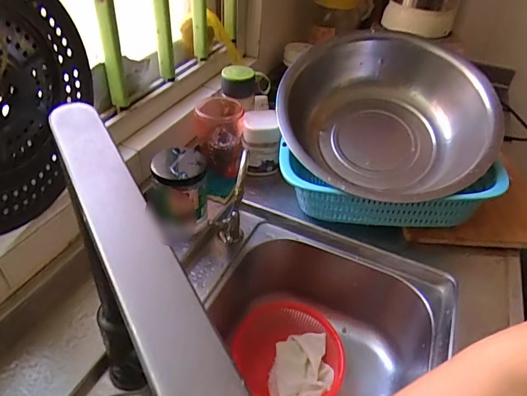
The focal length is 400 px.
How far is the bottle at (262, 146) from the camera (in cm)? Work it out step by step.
Endpoints: (260, 110), (264, 176)
Actual size: about 12.4 cm
Apparent size = sqrt((264 - 260)^2 + (176 - 110)^2) = 66 px
Depth = focal length * actual size / apparent size = 400 * 12.4 / 66 = 75.2 cm
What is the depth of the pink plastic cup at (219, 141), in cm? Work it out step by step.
Endpoints: (221, 96), (217, 173)
Actual size: about 14.1 cm
Apparent size = sqrt((221 - 217)^2 + (173 - 96)^2) = 77 px
Depth = focal length * actual size / apparent size = 400 * 14.1 / 77 = 73.2 cm
